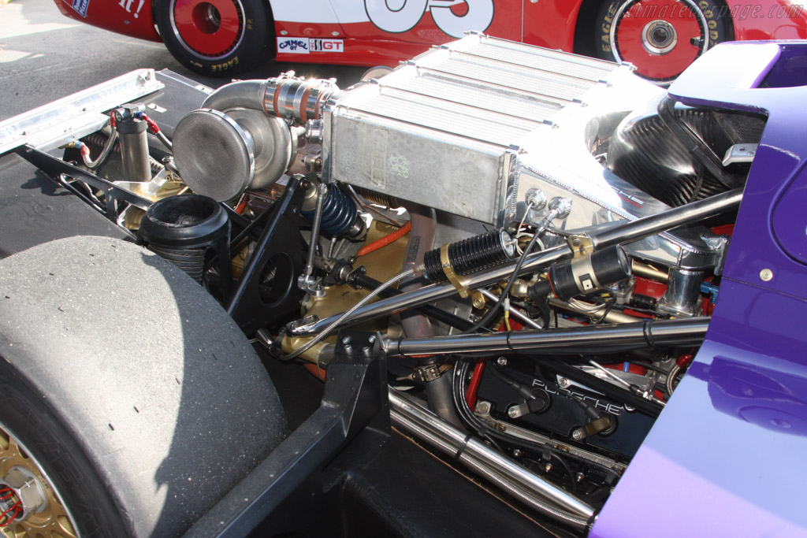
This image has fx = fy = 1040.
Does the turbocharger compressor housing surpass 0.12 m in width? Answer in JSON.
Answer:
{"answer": true}
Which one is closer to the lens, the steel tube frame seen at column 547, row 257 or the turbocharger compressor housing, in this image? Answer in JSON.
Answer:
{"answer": "steel tube frame"}
